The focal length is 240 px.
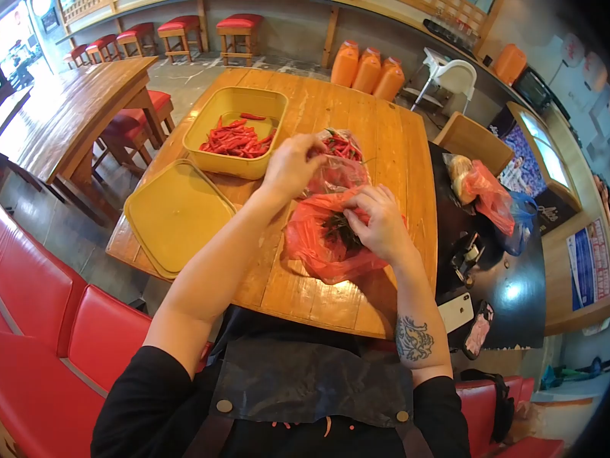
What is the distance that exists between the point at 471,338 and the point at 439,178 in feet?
1.577

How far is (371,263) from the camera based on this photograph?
1.196 feet

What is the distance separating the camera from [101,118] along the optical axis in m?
0.461

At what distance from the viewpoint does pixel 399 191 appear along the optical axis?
454 mm

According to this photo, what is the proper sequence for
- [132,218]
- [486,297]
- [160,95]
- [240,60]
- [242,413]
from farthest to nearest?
[240,60], [160,95], [486,297], [132,218], [242,413]

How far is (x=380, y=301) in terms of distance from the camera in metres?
0.357

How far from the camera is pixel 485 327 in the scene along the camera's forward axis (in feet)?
1.408

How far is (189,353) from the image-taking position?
0.728 feet

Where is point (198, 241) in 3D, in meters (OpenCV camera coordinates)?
(-0.167, 0.020, 0.343)

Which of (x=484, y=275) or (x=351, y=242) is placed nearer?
(x=351, y=242)

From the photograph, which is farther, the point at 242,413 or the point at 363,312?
the point at 363,312

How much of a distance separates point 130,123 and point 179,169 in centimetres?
82.0

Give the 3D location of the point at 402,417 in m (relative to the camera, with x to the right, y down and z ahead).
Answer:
(0.122, 0.218, 0.192)

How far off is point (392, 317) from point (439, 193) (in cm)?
46.1

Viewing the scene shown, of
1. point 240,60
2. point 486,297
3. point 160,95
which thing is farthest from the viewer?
point 240,60

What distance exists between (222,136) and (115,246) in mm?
291

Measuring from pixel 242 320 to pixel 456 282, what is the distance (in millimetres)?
544

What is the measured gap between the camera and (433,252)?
16.18 inches

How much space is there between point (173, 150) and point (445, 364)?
24.86 inches

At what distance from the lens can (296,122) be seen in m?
0.484

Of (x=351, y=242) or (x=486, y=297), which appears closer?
(x=351, y=242)

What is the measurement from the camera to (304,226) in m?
0.364

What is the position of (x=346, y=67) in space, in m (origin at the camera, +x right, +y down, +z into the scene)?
(0.366, -1.293, 1.558)
